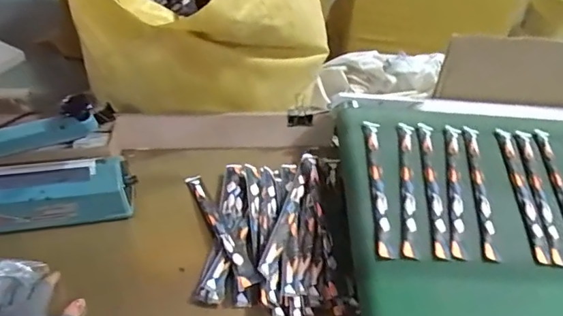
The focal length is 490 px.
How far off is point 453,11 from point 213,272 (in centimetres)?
92.9

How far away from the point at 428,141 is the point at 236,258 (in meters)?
0.320

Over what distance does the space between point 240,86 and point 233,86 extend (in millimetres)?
11

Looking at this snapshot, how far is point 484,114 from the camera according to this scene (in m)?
0.793

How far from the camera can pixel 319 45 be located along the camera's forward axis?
85.9cm

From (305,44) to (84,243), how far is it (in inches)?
18.92

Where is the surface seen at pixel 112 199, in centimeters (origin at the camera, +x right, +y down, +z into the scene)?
(-23.8, 5.8, 69.2)

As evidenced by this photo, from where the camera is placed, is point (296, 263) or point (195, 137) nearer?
point (296, 263)

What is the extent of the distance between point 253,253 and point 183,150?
0.823 ft

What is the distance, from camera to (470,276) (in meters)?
0.573

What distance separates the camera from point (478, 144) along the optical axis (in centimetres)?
72.7

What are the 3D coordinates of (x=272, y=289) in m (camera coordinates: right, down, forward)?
(-0.012, 0.171, 0.640)

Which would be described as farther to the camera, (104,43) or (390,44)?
(390,44)

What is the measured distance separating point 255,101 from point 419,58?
532 mm

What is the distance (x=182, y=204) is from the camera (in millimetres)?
773

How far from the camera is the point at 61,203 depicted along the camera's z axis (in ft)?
2.230

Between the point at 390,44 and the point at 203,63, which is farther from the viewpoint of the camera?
the point at 390,44

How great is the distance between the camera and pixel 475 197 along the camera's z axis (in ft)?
2.125

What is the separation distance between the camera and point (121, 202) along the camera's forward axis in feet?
2.291

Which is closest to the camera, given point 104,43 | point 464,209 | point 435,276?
point 435,276

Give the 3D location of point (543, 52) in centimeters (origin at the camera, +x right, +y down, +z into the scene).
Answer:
(40.4, -16.4, 75.7)

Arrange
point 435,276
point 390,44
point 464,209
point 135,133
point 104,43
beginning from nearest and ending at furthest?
point 435,276, point 464,209, point 104,43, point 135,133, point 390,44

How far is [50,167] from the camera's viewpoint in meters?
0.675
